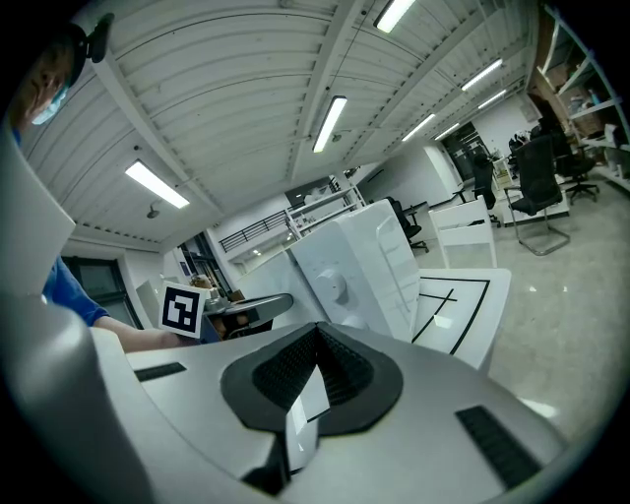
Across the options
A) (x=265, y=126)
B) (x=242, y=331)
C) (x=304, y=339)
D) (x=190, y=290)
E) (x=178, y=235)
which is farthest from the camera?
(x=178, y=235)

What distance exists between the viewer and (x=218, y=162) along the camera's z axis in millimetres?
1911

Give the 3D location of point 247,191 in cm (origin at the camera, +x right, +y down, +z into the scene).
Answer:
(-166.8, -141.5, 323.1)

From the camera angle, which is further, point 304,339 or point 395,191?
point 395,191

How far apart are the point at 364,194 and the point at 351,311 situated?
6.22 meters

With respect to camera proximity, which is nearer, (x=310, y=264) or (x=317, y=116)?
(x=310, y=264)

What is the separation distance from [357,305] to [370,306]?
0.02 m

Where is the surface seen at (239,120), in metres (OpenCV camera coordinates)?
(-1.027, -1.721, 1.461)

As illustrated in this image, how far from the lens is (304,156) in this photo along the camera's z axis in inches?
115.66

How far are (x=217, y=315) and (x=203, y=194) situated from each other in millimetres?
2940

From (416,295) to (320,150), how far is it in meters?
2.96

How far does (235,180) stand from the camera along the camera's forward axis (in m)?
2.61

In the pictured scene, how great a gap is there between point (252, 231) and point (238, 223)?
23.71 inches

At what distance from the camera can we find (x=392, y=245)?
0.856ft

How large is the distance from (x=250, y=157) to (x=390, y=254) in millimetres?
2922

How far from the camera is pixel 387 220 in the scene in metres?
0.29

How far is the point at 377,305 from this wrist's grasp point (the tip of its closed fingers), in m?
0.10

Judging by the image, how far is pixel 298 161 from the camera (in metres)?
2.93

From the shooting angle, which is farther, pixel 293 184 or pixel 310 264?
pixel 293 184

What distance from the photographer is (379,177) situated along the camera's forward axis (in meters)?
5.11

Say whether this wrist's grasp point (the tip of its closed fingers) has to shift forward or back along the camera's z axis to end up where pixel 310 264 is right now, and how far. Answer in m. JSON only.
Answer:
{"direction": "forward", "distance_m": 0.100}

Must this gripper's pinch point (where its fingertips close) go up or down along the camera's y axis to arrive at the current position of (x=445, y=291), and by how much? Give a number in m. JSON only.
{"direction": "down", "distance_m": 0.045}

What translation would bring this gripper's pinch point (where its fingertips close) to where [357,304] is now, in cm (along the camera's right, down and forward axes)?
(5.9, 1.7, 7.6)

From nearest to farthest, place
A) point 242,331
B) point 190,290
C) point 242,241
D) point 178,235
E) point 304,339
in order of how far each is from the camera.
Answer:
point 304,339
point 190,290
point 242,331
point 178,235
point 242,241

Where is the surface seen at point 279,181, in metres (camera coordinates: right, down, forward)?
(-0.986, -1.776, 3.565)

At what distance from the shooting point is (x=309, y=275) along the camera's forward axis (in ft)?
0.71

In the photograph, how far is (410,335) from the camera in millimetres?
215
